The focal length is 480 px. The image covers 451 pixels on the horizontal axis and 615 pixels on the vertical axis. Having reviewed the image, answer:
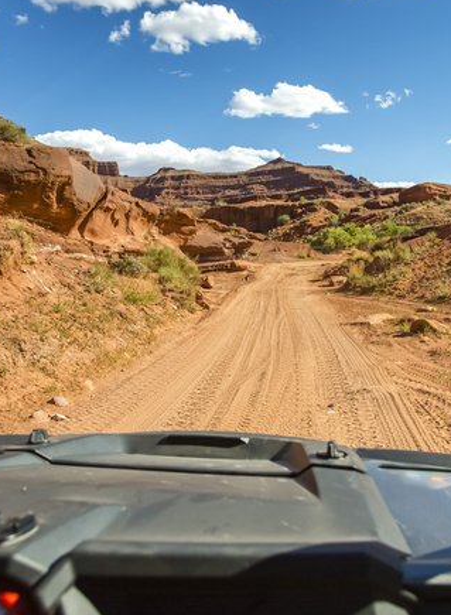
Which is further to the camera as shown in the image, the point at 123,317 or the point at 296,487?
the point at 123,317

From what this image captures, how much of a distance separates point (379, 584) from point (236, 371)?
21.9ft

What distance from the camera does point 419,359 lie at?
7.77 m

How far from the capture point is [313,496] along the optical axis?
149cm

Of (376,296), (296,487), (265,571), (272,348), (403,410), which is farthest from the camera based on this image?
(376,296)

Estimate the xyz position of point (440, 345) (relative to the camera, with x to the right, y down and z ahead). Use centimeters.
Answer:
(391, 69, 844)

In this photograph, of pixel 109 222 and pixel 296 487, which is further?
pixel 109 222

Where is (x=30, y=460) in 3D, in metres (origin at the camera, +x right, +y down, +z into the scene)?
(-0.77, 0.61, 1.98)

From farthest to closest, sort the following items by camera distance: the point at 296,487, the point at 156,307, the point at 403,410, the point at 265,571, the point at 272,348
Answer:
the point at 156,307
the point at 272,348
the point at 403,410
the point at 296,487
the point at 265,571

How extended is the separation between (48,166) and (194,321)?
616 cm

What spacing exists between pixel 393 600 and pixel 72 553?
0.68 m

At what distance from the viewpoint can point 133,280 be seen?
12.0m

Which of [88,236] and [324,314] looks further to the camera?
[88,236]

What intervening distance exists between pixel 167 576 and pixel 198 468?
811mm

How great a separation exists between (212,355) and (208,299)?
710 centimetres

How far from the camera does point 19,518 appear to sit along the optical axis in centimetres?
105

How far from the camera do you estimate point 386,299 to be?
14131mm

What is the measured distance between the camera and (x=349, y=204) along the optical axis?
7354 cm

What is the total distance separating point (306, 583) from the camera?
1.00m

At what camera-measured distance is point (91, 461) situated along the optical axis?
6.36 feet

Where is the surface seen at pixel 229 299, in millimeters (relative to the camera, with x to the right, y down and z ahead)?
(176, -288, 15818)

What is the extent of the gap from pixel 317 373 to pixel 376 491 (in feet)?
19.1

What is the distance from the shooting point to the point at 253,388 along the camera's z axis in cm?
677
